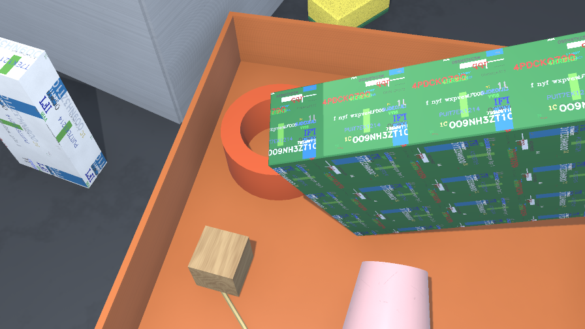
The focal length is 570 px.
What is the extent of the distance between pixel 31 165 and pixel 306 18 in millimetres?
375

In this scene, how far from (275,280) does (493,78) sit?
28.6cm

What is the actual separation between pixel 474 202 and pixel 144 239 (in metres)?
0.28

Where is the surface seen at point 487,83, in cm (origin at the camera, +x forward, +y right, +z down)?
(34.4, 11.7, -4.9)

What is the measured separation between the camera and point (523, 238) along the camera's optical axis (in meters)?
0.55

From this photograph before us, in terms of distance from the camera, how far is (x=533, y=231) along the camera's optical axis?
55.3 cm

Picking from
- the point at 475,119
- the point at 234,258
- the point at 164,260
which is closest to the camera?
the point at 475,119

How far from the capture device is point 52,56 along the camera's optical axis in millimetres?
681

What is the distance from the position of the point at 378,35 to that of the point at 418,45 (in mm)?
44

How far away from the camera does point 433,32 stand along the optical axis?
714 mm

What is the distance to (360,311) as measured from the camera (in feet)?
1.46

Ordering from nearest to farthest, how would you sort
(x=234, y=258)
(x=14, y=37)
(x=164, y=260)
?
(x=234, y=258) < (x=164, y=260) < (x=14, y=37)

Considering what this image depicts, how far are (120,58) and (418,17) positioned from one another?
1.222ft

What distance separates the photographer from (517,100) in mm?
333

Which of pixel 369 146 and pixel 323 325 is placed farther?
pixel 323 325

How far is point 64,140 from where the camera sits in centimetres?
54.4

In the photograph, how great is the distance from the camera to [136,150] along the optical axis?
0.63 metres

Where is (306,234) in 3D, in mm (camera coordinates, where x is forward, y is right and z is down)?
(563, 14, 68)

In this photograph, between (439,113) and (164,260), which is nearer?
(439,113)

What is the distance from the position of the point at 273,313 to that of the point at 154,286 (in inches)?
4.56

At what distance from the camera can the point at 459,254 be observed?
1.783 feet

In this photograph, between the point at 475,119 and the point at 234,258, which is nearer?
the point at 475,119

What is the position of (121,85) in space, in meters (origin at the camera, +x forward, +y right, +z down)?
(0.649, -0.194, -0.089)
